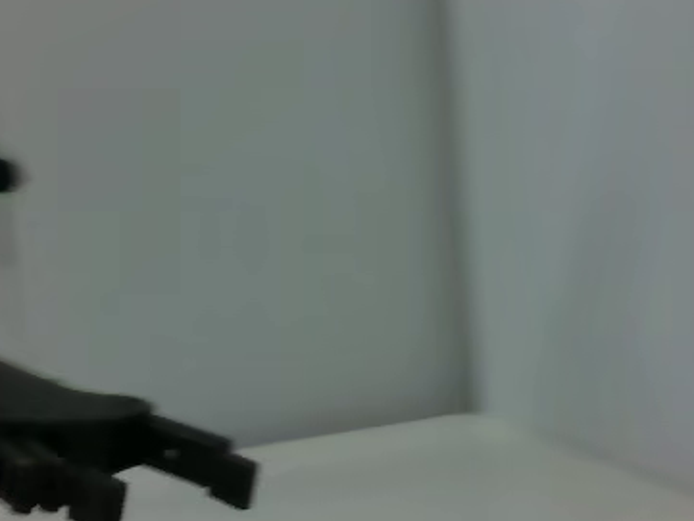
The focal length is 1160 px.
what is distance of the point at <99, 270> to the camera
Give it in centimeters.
83.1 centimeters

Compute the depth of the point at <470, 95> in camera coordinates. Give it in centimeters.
91.3 centimeters

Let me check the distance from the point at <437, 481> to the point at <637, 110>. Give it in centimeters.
28.0 centimeters

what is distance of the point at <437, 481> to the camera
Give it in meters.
0.800 meters

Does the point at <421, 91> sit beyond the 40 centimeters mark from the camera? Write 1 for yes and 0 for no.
1

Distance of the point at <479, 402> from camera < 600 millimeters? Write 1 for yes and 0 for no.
0

